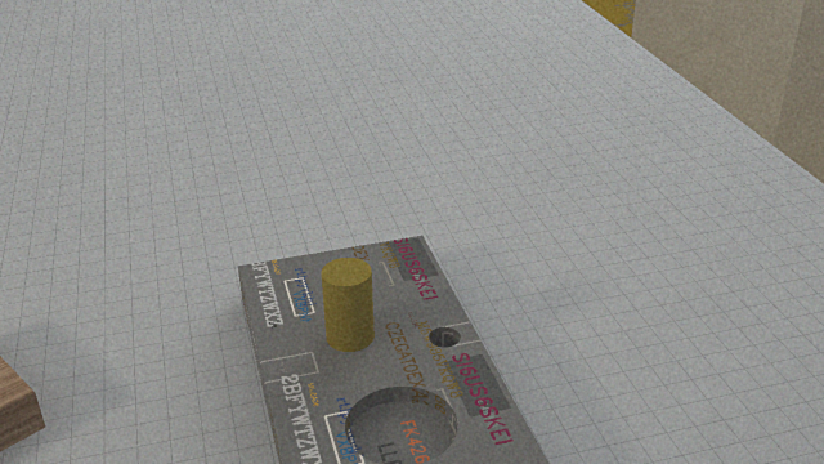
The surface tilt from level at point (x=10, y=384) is 0 deg.
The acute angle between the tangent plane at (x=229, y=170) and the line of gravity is 90 deg.
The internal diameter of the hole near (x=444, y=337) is 11 millimetres.
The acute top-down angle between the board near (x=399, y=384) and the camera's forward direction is 16 deg.
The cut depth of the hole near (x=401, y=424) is 6 millimetres.
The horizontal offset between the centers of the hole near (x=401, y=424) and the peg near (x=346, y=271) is 45 millimetres.
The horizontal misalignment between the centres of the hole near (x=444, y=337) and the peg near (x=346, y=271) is 31 millimetres.
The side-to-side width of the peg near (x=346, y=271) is 16 millimetres.
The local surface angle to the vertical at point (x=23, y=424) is 0 deg.
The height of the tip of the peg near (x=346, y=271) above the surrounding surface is 26 millimetres.
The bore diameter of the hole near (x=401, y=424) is 33 millimetres.
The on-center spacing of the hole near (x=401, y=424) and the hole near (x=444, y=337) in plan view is 43 millimetres.
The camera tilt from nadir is 58 deg.
